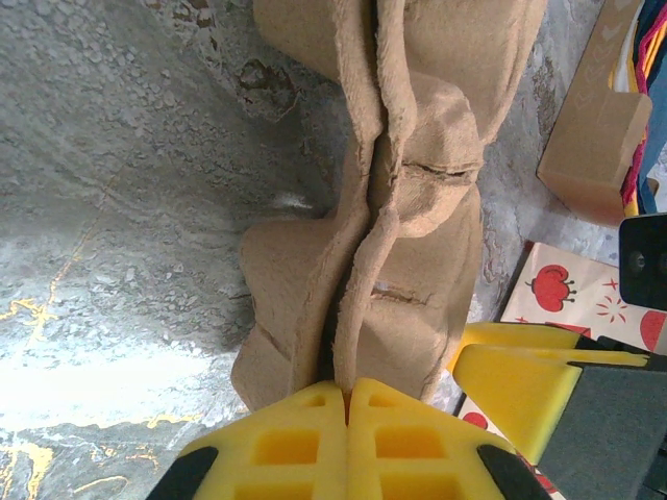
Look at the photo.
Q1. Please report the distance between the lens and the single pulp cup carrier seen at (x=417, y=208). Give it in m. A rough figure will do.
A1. Close to 0.09 m.

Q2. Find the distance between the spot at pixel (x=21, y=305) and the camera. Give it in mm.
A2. Close to 94 mm.

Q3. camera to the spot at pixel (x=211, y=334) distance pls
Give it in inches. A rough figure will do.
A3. Around 5 in.

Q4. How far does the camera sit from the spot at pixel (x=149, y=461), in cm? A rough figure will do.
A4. Estimated at 14 cm.

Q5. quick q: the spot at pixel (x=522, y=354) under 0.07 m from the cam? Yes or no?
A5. No.

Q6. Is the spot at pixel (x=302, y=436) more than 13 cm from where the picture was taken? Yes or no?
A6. No.

